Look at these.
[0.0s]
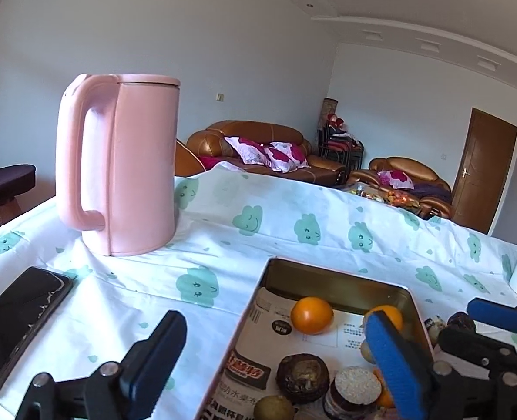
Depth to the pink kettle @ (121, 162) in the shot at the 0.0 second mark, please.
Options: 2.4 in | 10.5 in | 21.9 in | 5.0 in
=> 10.5 in
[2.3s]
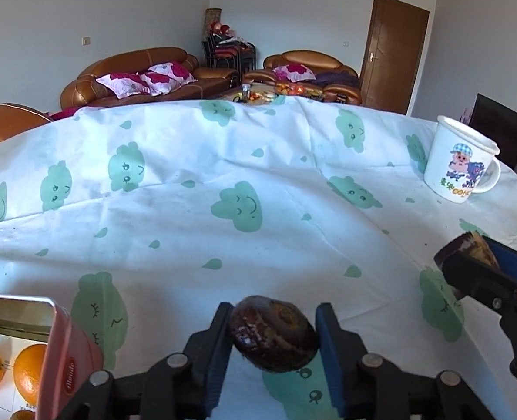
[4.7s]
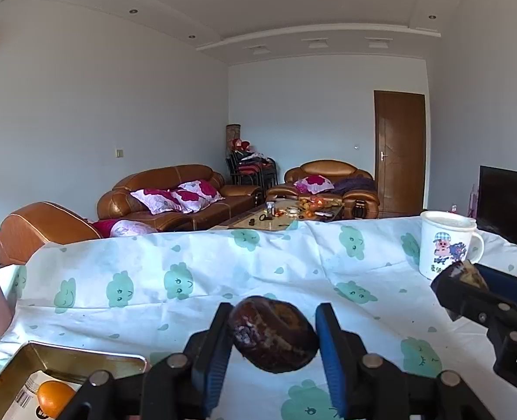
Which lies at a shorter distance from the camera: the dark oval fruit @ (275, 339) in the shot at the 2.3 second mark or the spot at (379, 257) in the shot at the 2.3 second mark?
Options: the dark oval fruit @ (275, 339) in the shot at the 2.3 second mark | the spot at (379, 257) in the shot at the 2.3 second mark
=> the dark oval fruit @ (275, 339) in the shot at the 2.3 second mark
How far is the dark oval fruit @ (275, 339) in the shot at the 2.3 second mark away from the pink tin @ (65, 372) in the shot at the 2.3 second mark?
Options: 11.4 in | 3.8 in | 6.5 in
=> 3.8 in
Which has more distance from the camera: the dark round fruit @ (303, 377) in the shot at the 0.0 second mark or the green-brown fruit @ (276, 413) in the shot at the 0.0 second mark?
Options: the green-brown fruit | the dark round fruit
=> the dark round fruit
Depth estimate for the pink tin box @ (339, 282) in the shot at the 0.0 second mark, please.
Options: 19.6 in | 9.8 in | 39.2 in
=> 9.8 in
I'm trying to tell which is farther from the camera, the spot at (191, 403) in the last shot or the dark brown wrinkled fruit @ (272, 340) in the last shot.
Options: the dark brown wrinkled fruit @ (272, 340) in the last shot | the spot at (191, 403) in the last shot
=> the dark brown wrinkled fruit @ (272, 340) in the last shot
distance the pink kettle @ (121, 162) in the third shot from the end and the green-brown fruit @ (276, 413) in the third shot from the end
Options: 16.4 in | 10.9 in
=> 10.9 in
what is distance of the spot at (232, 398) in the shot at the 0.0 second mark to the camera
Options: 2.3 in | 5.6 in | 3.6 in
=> 5.6 in
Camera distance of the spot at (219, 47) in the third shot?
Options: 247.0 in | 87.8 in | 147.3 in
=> 147.3 in
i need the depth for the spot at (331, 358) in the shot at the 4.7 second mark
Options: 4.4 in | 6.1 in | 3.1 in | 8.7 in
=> 3.1 in
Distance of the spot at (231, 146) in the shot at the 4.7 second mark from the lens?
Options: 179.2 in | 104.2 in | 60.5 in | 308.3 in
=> 179.2 in
